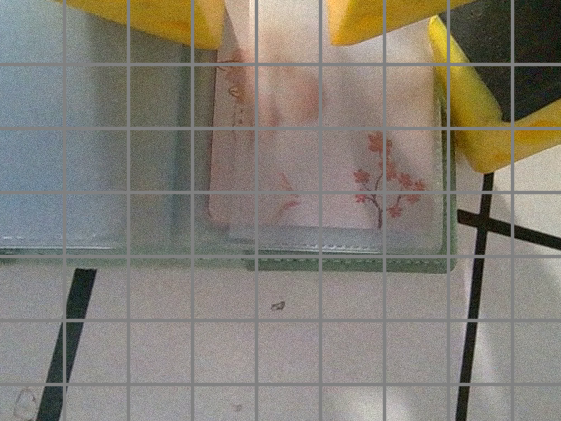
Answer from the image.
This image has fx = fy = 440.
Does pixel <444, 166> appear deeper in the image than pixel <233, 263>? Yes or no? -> Yes
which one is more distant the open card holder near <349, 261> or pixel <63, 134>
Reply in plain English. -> Farther: the open card holder near <349, 261>
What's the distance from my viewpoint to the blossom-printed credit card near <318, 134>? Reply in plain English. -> That's 10 centimeters.
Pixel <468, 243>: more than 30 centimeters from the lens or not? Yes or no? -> No
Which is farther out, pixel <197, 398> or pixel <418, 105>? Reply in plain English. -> The farther one is pixel <418, 105>.
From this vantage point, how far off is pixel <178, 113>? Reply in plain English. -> About 9 centimeters.
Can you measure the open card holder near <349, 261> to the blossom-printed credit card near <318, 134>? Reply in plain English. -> Close to 3 centimeters.
